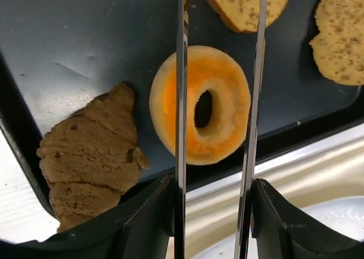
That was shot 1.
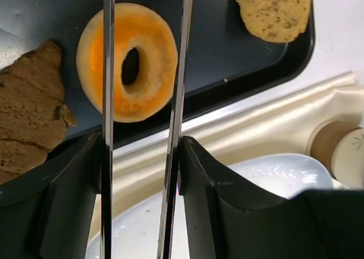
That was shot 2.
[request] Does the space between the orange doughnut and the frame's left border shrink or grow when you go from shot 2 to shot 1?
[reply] grow
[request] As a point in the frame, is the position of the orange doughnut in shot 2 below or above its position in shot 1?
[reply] above
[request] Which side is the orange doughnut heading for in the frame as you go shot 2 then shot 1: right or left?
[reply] right
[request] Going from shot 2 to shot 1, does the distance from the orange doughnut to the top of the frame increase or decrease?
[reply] increase
